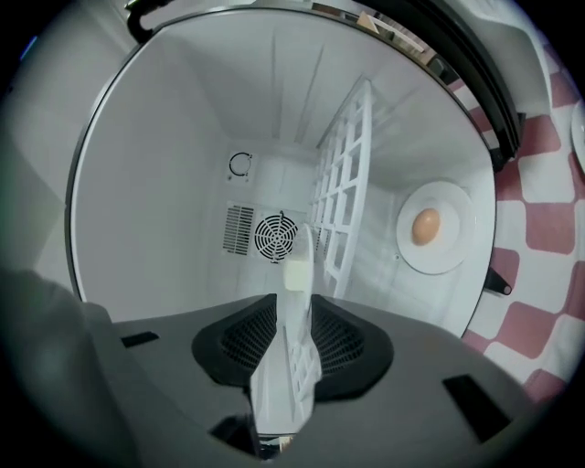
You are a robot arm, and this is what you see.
- How far is the spot at (249, 201) from where the picture was taken?
(A) 23.7 cm
(B) 35.8 cm
- A
- What is the depth value of the spot at (335, 202)?
(A) 24.6 cm
(B) 14.1 cm
(C) 43.1 cm
(D) 75.4 cm
- B
- The spot at (231, 289) — depth?
(A) 51.4 cm
(B) 11.6 cm
(C) 24.4 cm
- C
- Which is nearer to us in this shot, the spot at (388, 255) or the spot at (233, 188)?
(A) the spot at (233, 188)
(B) the spot at (388, 255)
- A
